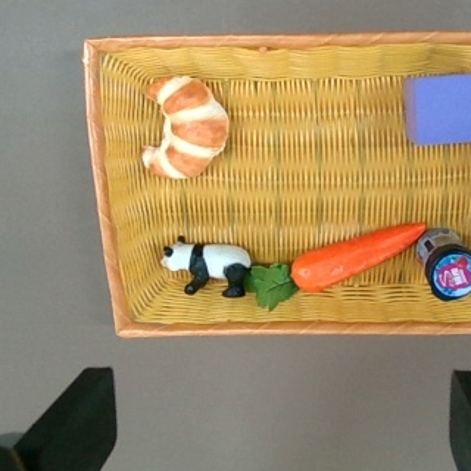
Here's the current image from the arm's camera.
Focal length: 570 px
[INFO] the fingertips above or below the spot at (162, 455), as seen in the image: above
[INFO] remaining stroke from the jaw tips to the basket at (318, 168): 0.425 m
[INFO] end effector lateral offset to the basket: right by 0.010 m
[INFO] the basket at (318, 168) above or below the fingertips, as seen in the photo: above
